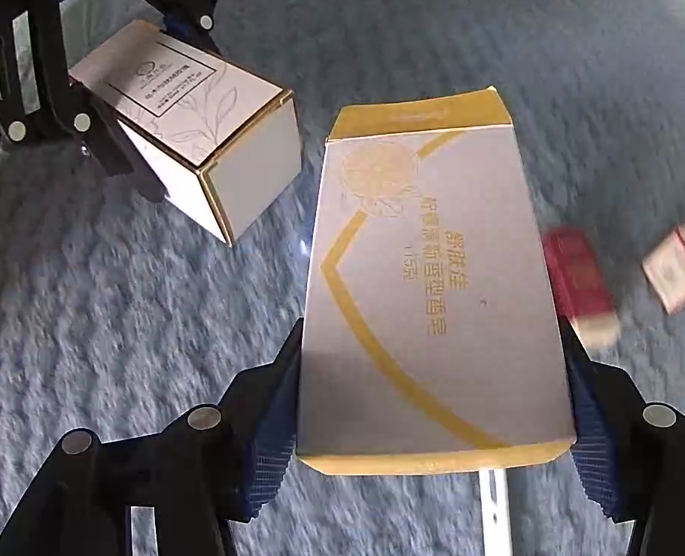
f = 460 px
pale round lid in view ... No.
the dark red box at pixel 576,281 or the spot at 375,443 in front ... The spot at 375,443.
